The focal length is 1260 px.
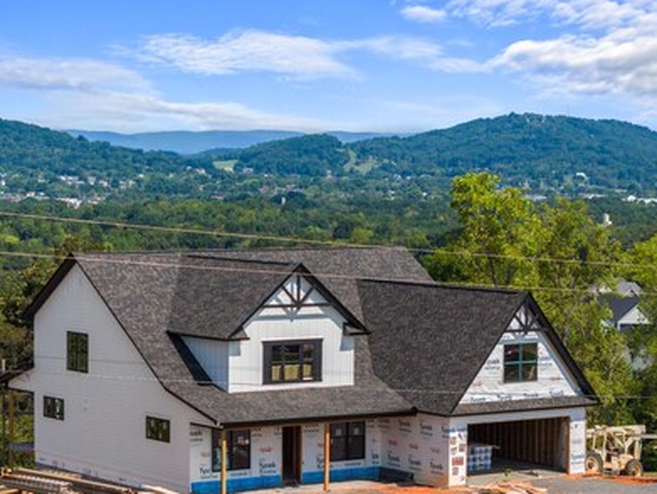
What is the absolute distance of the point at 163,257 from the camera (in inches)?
1742

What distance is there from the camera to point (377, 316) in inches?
1796

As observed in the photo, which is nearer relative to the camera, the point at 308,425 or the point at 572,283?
the point at 308,425

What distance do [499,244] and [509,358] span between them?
1845 cm

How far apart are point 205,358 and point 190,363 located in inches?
20.5

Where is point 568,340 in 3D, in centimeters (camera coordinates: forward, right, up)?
(5993, 1129, -440)

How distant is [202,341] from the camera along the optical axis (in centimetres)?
3961

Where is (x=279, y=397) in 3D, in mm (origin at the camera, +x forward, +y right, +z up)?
(39146, -1521, -4697)

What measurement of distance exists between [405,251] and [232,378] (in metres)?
14.6

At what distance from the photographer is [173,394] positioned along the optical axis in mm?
37763

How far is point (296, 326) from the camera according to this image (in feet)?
132

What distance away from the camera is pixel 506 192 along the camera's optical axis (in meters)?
62.1

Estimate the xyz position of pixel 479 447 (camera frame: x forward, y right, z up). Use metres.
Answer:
(43.42, 5.18, -6.89)

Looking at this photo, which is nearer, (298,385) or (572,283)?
(298,385)

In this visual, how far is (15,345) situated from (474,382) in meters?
27.6

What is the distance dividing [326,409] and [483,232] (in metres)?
23.5

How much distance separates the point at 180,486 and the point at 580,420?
48.4ft

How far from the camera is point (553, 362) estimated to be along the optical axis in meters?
43.2

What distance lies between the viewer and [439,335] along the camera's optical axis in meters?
43.1

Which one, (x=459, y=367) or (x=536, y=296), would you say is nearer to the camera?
(x=459, y=367)

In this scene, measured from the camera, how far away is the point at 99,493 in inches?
1342
